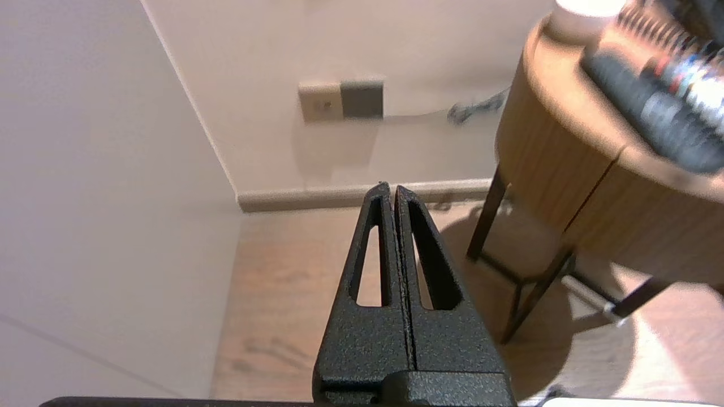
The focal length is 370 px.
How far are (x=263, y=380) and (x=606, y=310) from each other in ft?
2.910

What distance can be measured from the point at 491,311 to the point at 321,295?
450mm

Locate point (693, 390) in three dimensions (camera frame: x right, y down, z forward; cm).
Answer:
(74.7, 42.0, 82.8)

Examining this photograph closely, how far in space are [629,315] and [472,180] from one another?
531 millimetres

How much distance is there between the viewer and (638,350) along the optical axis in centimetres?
88.7

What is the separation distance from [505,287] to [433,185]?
14.00 inches

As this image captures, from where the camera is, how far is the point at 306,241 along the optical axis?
3.623ft

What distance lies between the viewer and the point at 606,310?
0.953 metres

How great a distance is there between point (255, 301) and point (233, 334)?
0.101 m

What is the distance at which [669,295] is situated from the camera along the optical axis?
96.0 centimetres

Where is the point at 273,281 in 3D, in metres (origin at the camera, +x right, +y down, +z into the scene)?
(-0.250, 0.211, 1.028)

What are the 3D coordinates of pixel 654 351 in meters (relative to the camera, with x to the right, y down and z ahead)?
(0.705, 0.356, 0.882)

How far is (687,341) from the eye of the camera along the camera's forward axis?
35.03 inches

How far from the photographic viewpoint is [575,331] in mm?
928

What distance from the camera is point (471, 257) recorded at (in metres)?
1.038

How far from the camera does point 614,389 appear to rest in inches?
33.12

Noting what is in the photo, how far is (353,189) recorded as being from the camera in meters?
1.120

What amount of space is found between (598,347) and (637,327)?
4.82 inches
